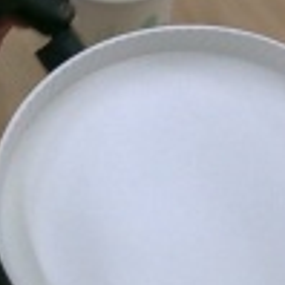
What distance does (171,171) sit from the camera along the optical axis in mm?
88

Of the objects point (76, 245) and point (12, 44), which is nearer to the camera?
point (76, 245)

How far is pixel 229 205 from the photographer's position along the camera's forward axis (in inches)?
3.32

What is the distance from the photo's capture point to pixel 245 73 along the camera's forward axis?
0.320ft

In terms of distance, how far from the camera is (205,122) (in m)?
0.092

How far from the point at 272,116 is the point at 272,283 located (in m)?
0.026

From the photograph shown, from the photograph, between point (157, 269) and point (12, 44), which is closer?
point (157, 269)

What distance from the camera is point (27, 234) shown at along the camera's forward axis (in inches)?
3.23

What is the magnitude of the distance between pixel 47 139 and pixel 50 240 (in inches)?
0.63

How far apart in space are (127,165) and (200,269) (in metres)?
0.018

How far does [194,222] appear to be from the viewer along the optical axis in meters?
0.083

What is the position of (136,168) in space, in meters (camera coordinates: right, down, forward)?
(-0.001, 0.004, 0.088)

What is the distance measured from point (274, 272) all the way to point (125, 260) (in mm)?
19

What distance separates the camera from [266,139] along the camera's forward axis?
0.091 meters

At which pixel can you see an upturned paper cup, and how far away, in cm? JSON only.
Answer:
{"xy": [191, 260], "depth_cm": 8.0}

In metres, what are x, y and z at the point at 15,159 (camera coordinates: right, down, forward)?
(-0.018, 0.003, 0.089)

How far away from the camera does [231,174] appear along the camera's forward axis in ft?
0.286
